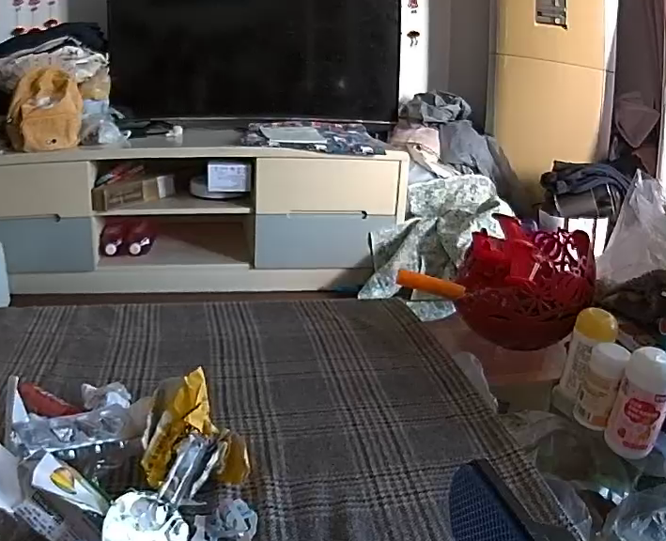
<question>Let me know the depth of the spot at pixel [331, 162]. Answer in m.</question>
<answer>1.76 metres</answer>
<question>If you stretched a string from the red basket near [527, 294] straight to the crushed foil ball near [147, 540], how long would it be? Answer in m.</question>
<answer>0.52 metres</answer>
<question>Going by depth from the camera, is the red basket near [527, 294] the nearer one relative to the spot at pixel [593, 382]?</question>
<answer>No</answer>
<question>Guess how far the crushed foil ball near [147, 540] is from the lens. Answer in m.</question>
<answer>0.34 metres</answer>
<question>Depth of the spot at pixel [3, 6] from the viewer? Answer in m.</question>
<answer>1.78 metres</answer>
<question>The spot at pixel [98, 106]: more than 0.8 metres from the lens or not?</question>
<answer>Yes</answer>
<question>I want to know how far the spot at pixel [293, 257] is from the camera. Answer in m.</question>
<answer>1.85 metres</answer>
